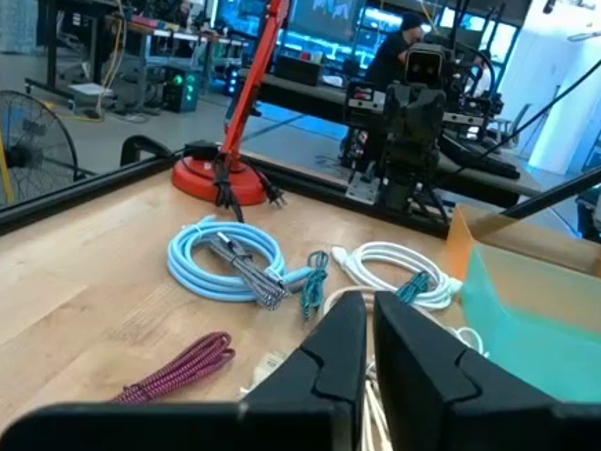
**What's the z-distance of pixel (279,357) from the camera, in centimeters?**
35.3 cm

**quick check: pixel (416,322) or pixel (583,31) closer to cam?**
pixel (416,322)

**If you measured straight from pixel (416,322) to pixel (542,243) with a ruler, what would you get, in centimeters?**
72.5 cm

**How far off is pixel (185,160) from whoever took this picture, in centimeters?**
68.5 cm

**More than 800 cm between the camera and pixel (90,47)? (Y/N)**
N

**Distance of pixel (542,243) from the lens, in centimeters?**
70.6 cm

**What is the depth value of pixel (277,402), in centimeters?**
5.8 cm

